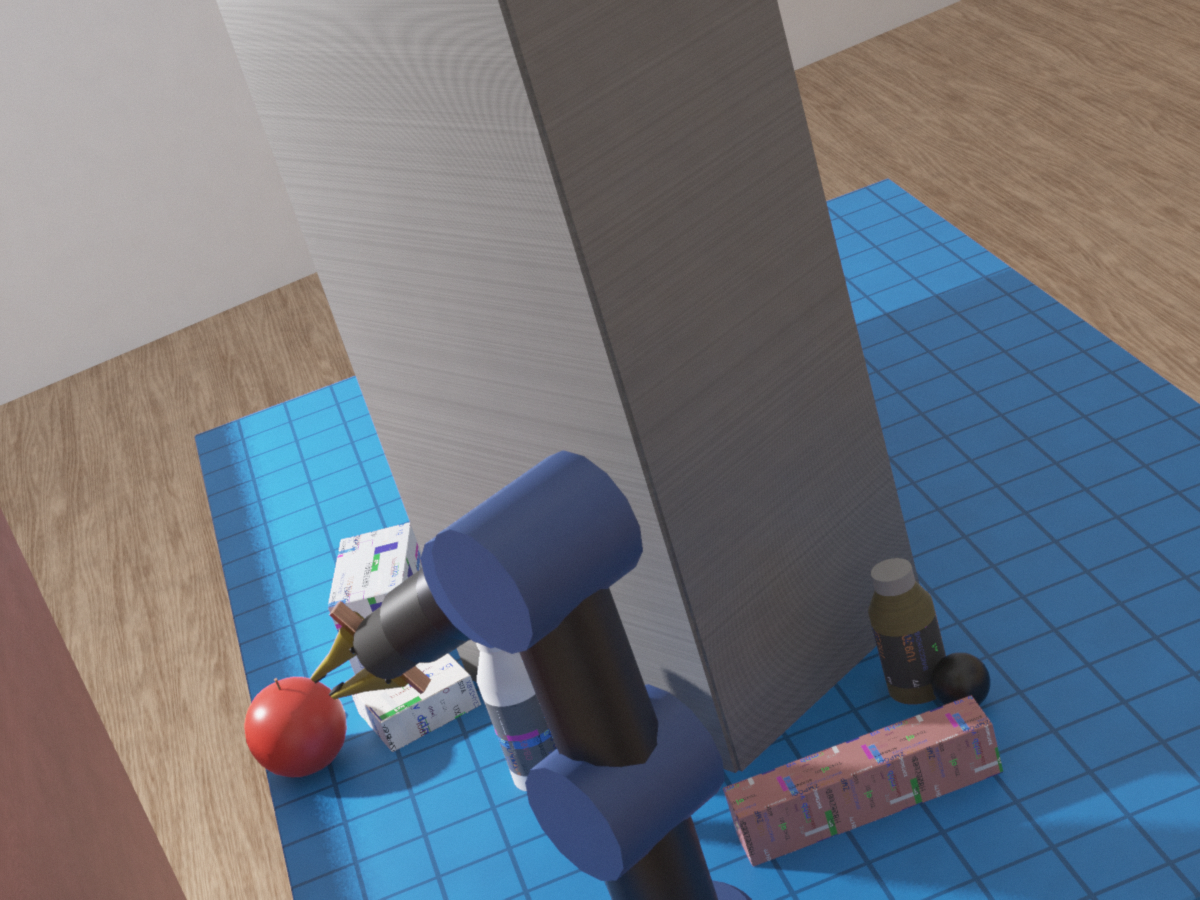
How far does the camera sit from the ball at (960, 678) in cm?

150 centimeters

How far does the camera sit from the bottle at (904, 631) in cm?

152 centimeters

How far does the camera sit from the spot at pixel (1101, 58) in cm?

485 centimeters

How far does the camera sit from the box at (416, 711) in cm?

168 centimeters

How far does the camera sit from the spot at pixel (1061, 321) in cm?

201 centimeters

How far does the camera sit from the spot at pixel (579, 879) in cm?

148 centimeters

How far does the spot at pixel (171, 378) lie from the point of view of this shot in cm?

471 centimeters

